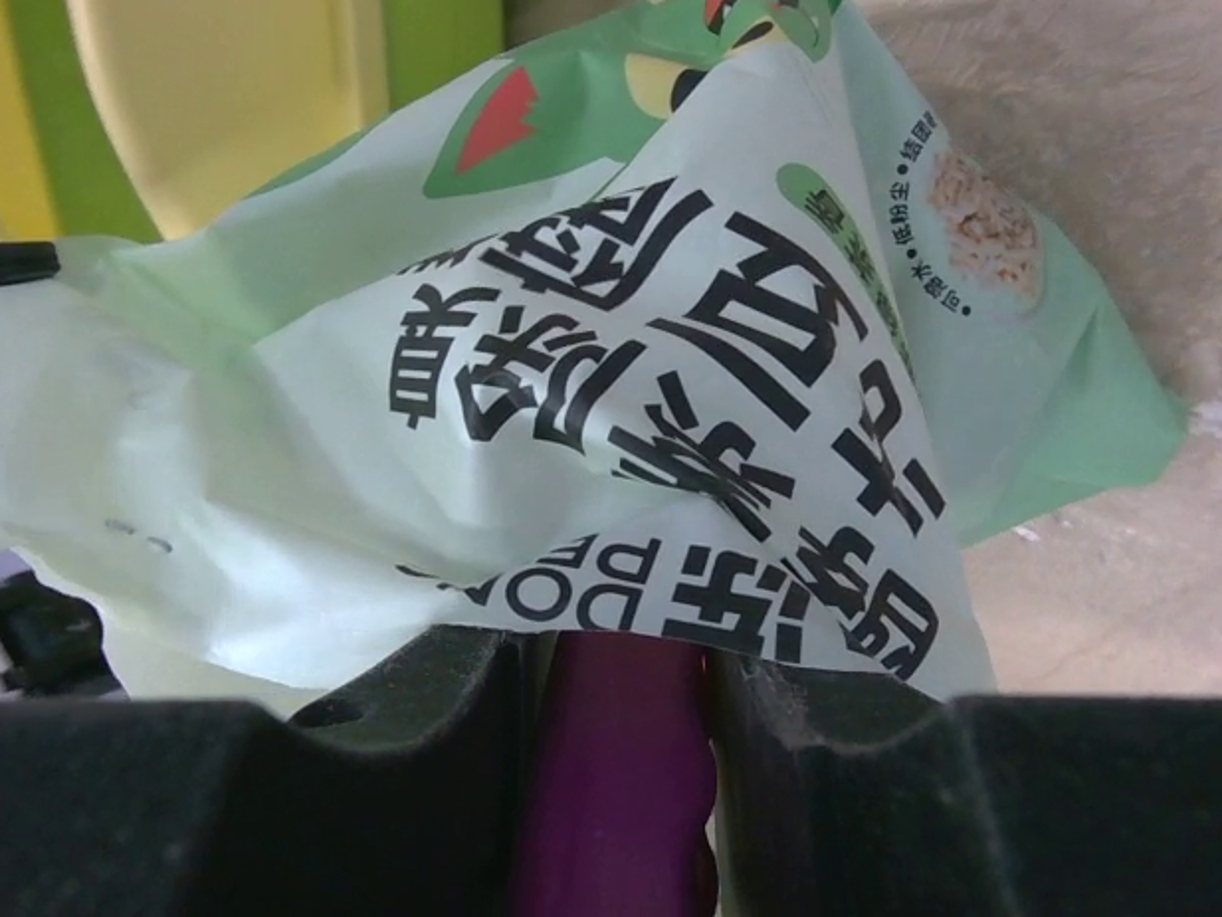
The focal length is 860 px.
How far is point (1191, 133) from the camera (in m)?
0.210
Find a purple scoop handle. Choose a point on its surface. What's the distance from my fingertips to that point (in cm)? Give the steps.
Where the fingertips would meet: at (628, 543), depth ≈ 15.0 cm
Purple scoop handle: at (612, 848), depth ≈ 9.0 cm
Ahead = object depth - fingertip depth = 9.0 - 15.0 = -6.0 cm
Right of the fingertips ≈ -0.1 cm
Down from the fingertips ≈ 2.6 cm
Distance = sqrt(ahead^2 + right^2 + down^2) = sqrt((-6.0)^2 + (-0.1)^2 + 2.6^2) = 6.5 cm
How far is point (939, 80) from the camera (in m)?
0.241
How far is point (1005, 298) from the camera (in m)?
0.178
